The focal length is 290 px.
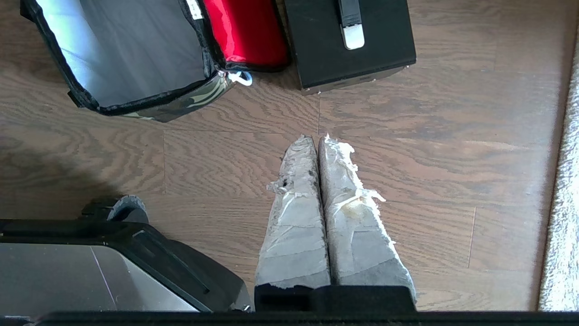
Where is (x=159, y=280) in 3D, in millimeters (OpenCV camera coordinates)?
(-152, 135, 335)

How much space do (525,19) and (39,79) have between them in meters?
0.900

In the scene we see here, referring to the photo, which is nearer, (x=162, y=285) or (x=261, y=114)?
(x=162, y=285)

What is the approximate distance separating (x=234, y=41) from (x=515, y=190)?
1.879ft

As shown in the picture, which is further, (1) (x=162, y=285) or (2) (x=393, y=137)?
(2) (x=393, y=137)

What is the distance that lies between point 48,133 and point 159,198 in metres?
0.248

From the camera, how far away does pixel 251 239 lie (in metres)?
0.574

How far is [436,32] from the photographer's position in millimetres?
516

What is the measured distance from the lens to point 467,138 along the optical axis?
1.762 feet

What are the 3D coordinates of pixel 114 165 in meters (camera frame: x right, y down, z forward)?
(-0.343, 0.001, 0.563)

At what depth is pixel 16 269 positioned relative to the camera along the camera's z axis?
0.326 m

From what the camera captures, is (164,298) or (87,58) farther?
(87,58)

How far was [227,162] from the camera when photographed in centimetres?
55.7

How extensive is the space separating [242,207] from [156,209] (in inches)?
6.73

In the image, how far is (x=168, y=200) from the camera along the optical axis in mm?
569

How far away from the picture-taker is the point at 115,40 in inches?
20.72

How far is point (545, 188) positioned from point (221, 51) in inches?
24.82

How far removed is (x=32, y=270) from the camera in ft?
1.070

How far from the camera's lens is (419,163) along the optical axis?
546 millimetres

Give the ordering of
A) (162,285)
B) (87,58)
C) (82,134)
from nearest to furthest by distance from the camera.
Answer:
(162,285)
(87,58)
(82,134)

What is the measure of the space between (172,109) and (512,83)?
59.7 centimetres

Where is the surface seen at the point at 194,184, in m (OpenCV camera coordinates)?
(-0.186, 0.040, 0.564)

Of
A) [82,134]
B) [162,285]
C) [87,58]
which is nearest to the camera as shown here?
[162,285]
